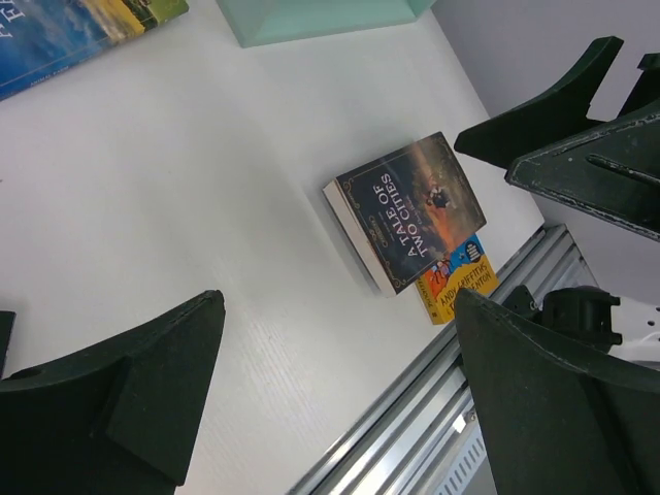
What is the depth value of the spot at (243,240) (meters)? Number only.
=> 0.408
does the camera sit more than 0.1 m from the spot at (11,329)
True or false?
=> True
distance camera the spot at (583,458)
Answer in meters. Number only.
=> 0.070
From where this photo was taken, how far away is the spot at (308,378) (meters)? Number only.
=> 0.409
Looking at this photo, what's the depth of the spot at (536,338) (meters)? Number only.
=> 0.094
